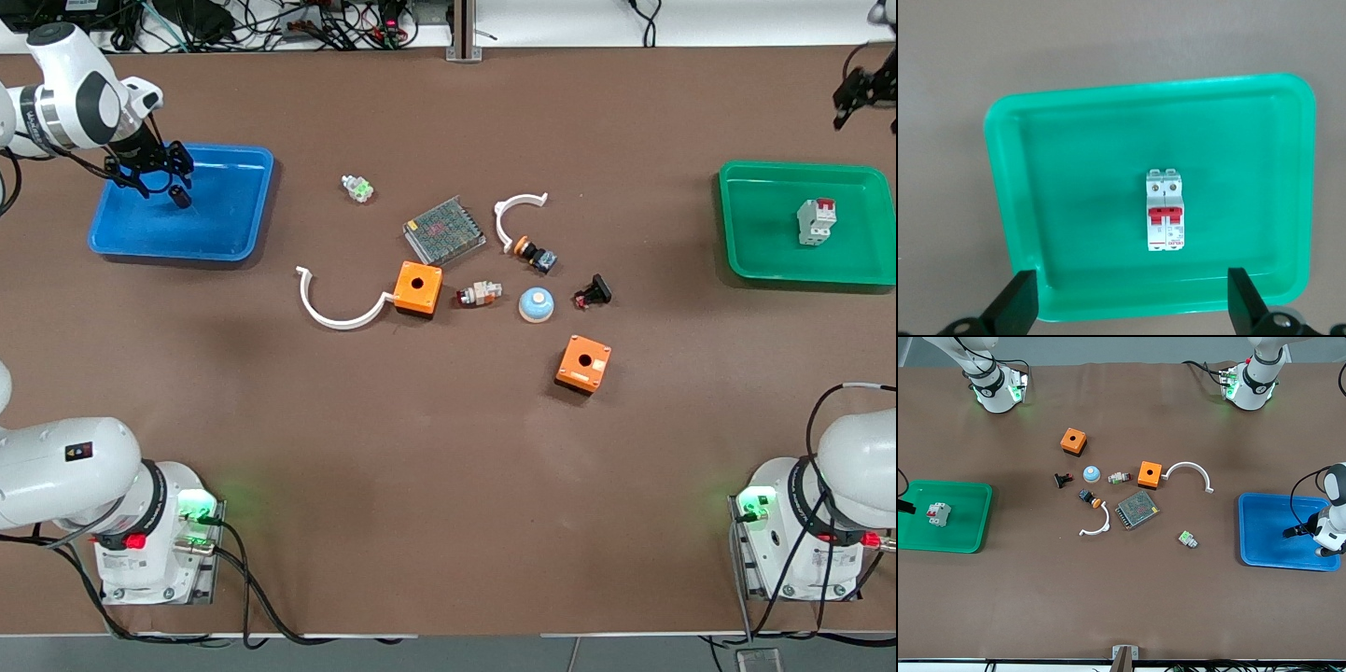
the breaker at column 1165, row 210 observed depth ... 31 cm
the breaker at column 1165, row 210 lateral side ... right
